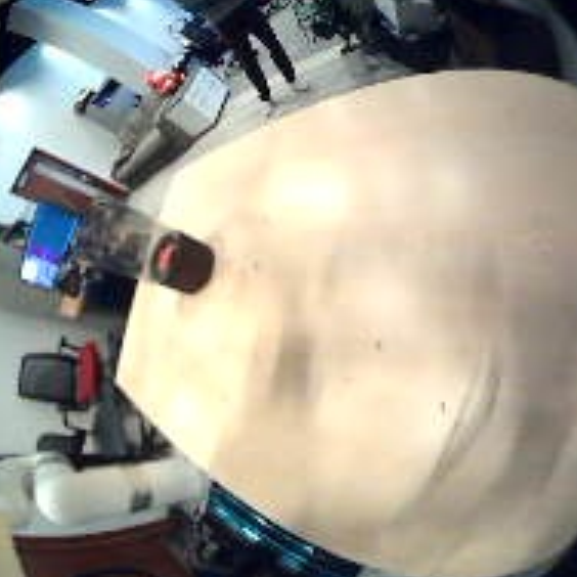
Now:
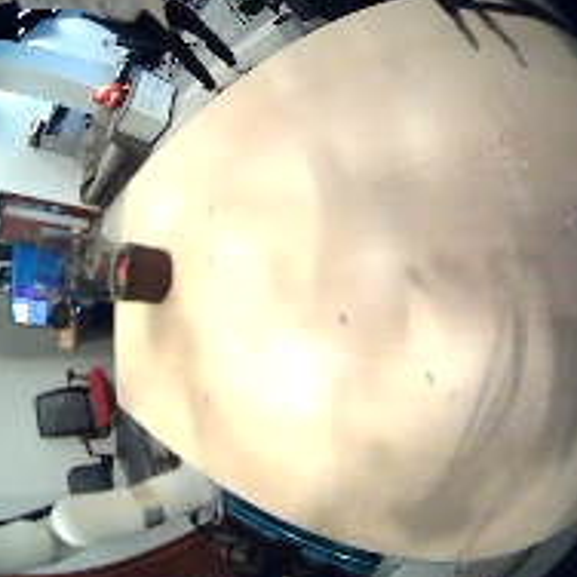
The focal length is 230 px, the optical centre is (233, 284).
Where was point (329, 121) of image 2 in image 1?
[392, 170]
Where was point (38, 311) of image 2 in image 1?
[49, 273]
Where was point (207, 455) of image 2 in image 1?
[206, 448]
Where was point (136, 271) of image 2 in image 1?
[181, 259]
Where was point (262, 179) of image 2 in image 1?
[320, 205]
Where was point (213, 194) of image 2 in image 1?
[267, 206]
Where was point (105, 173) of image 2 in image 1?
[141, 156]
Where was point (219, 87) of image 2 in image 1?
[274, 101]
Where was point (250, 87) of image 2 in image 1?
[314, 116]
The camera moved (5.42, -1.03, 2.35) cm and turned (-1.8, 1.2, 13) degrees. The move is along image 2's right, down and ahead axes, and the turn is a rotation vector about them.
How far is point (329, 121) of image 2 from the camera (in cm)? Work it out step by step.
Match in image 1: (392, 170)
Lens distortion: too large to triangulate
Depth ≈ 23.5 cm
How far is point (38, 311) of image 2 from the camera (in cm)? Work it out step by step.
Match in image 1: (49, 273)
Lens distortion: too large to triangulate
Depth ≈ 164.5 cm
